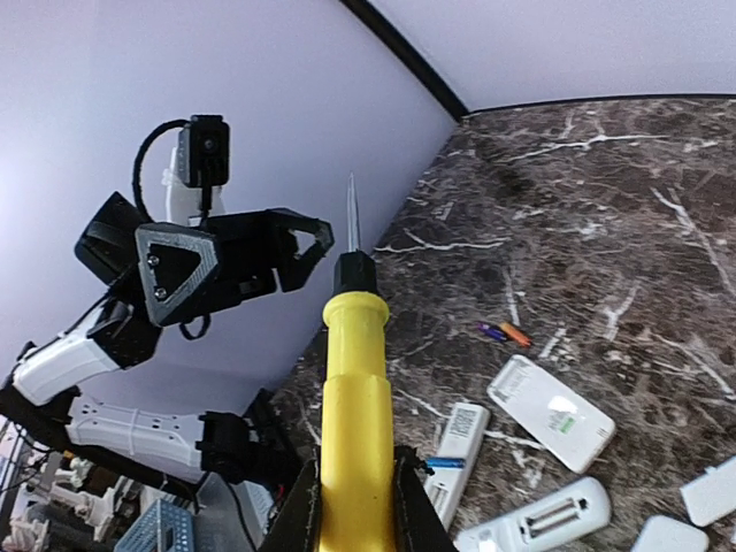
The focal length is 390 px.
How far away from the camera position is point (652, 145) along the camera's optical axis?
1.239 ft

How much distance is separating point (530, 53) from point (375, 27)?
0.315 meters

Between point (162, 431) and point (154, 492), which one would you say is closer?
point (162, 431)

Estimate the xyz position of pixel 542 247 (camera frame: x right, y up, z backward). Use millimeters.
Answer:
(226, 35, -444)

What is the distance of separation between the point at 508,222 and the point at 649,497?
0.386m

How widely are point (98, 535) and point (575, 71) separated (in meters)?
1.735

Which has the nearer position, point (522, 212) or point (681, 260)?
point (681, 260)

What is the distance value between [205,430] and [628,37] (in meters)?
0.787

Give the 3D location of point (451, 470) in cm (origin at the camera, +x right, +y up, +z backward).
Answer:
(9.3, -19.1, -34.9)

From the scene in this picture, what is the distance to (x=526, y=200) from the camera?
504 mm

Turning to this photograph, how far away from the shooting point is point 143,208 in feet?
1.042

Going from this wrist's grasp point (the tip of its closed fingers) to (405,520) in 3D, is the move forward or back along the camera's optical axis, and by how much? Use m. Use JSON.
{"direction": "back", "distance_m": 0.028}

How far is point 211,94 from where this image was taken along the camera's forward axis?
1.926 ft

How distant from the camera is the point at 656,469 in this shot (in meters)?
0.225

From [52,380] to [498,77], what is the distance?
837 millimetres

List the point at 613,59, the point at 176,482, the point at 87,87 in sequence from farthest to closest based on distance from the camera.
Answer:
1. the point at 176,482
2. the point at 87,87
3. the point at 613,59

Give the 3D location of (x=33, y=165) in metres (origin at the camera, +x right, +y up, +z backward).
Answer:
(-0.525, 0.181, -0.473)

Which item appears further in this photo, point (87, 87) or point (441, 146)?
point (441, 146)

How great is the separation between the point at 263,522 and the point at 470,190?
24.54 inches

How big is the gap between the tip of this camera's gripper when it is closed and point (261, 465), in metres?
0.495

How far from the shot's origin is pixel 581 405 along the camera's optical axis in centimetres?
29.5

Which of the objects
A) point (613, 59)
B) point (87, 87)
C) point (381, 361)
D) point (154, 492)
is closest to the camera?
point (381, 361)

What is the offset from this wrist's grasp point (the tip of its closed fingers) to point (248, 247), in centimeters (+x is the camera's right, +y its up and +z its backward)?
(-8.5, 7.5, -20.8)

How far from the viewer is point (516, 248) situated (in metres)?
0.474

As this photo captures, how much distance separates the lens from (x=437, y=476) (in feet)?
1.168

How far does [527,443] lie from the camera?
329mm

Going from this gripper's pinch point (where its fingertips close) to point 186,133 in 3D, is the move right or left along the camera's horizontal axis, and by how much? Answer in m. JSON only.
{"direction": "left", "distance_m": 0.122}
